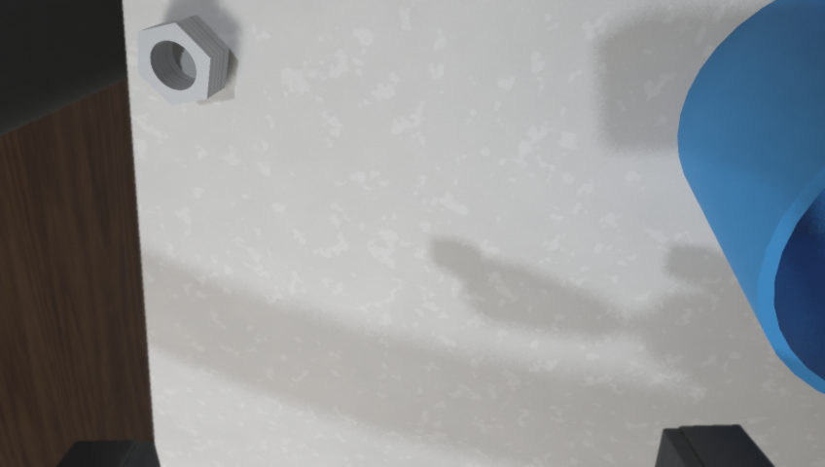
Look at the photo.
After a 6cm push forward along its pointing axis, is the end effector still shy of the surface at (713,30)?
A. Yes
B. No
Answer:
A. Yes
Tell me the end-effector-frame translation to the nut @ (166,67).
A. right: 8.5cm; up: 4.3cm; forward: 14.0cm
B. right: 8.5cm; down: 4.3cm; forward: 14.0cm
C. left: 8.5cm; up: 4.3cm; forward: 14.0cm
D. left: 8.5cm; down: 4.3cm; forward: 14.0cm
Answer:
C. left: 8.5cm; up: 4.3cm; forward: 14.0cm
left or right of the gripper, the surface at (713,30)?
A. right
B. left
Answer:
A. right
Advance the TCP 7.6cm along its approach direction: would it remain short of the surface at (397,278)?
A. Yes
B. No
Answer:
A. Yes
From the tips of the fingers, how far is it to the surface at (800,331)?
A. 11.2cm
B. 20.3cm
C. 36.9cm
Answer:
A. 11.2cm
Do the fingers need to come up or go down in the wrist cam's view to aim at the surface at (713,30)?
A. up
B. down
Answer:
A. up
